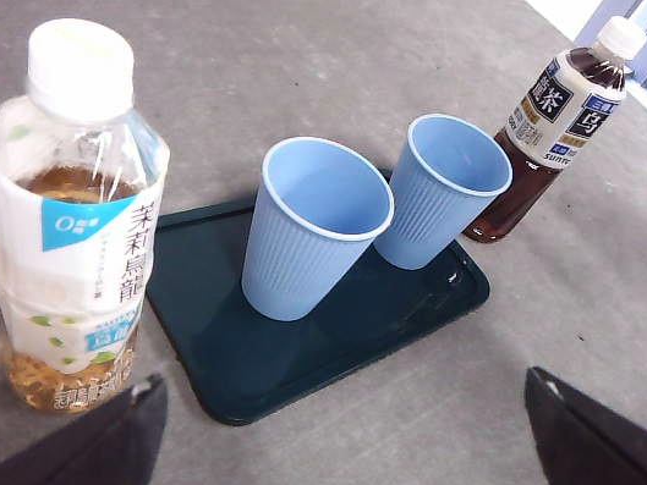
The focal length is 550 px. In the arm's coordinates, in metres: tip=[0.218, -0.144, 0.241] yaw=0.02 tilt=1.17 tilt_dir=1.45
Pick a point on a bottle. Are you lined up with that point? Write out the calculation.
Bottle: at (73, 166)
Spot straight below the gripper: below the image
Offset right in the image ≈ -0.088 m
Offset up in the image ≈ 0.091 m
Image right, in the arm's axes = (cos(yaw), sin(yaw)) = (cos(0.02), sin(0.02)) = (1.000, 0.020)
Image up, in the arm's axes = (-sin(yaw), cos(yaw)) = (-0.020, 1.000)
Move = offset right * image right + offset up * image up = -0.088 * (1.000, 0.020) + 0.091 * (-0.020, 1.000) = (-0.090, 0.089) m
Target = tip + move = (0.218, -0.144) + (-0.090, 0.089) = (0.128, -0.055) m
Length of the move = sqrt((-0.090)^2 + 0.089^2) = 0.127 m
Lined up (within 0.02 m)? 0.127 >= 0.02, so no
